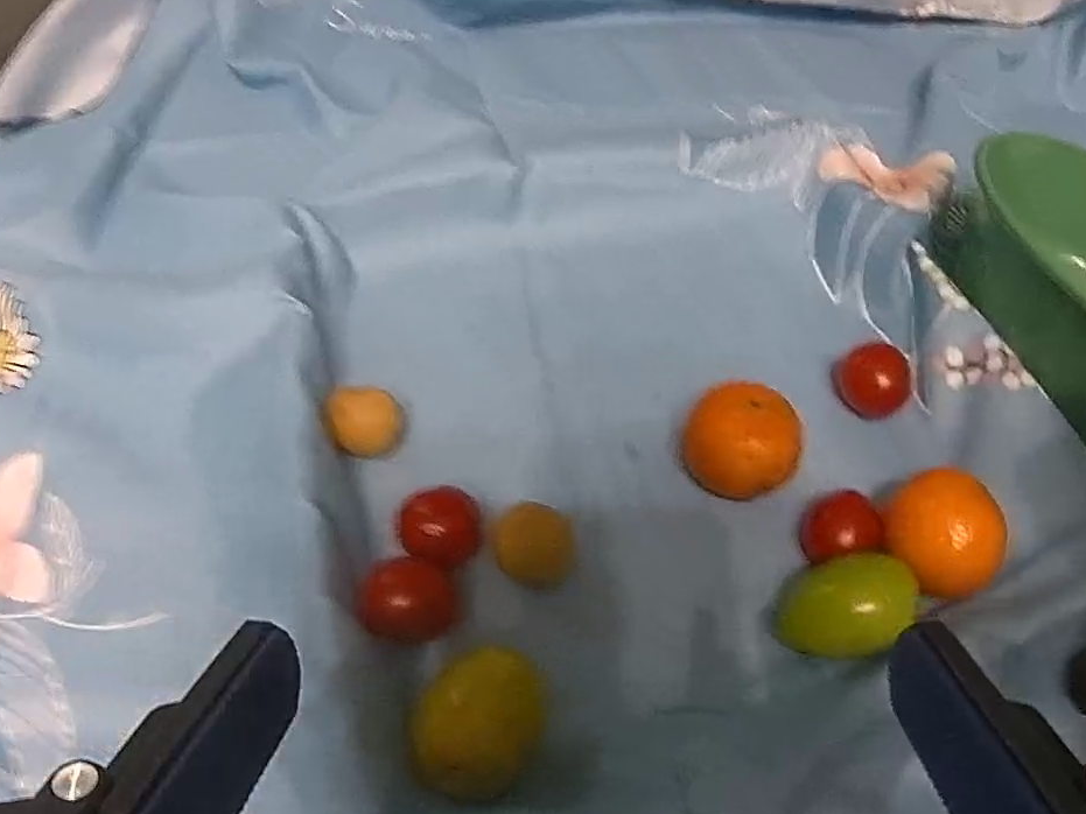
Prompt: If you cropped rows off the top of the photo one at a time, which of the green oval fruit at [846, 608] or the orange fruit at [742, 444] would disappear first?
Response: the orange fruit

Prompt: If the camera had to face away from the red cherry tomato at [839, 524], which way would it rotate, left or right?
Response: left

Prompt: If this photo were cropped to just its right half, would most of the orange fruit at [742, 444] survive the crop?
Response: yes

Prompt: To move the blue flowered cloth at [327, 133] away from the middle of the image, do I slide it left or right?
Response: left

